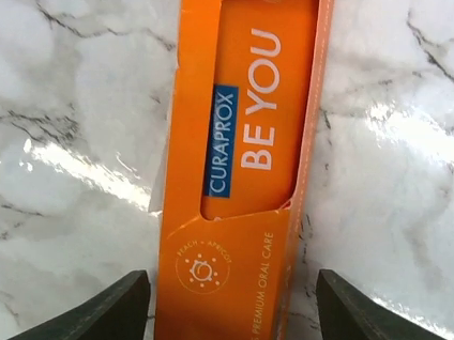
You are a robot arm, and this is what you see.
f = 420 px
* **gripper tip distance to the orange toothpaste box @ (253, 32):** 81 millimeters
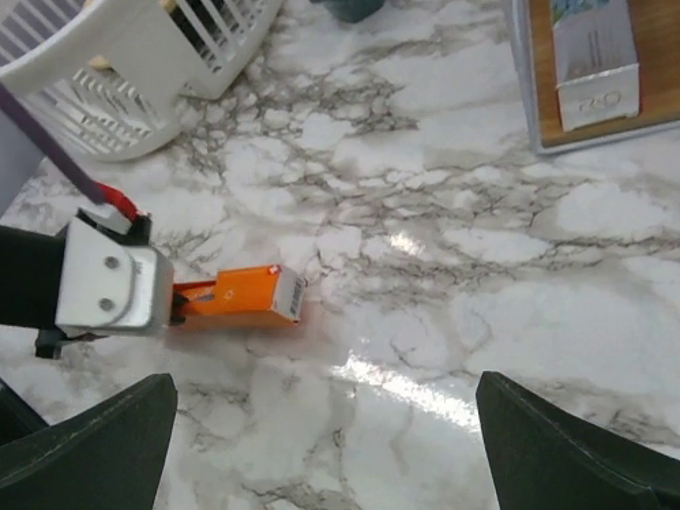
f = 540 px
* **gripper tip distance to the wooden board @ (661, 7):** 402 millimeters
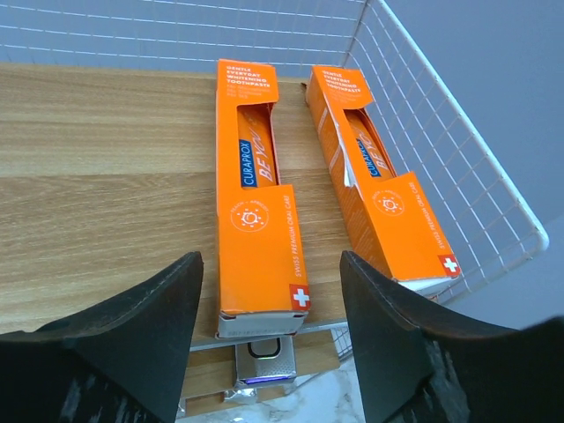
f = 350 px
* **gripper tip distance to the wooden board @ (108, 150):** 118 millimeters
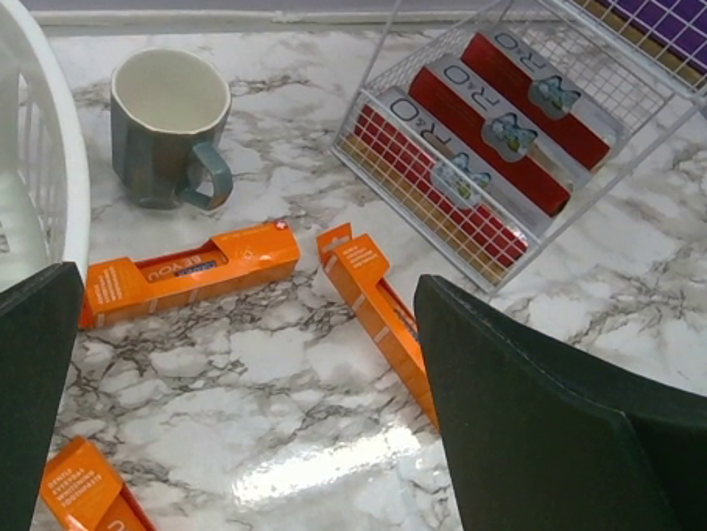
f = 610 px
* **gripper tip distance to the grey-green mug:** 321 millimeters
